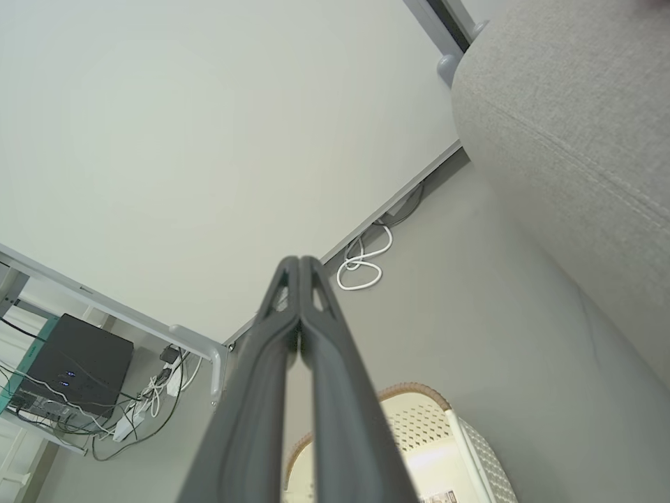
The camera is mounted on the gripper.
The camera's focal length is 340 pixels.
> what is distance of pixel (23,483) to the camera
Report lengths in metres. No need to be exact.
1.97 m
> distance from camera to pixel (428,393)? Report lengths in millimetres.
409 mm
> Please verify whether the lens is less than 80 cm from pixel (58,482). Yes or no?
No
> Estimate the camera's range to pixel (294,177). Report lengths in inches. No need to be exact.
29 in
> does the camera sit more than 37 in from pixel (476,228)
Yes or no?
No
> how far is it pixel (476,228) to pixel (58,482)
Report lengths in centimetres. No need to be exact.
254 cm
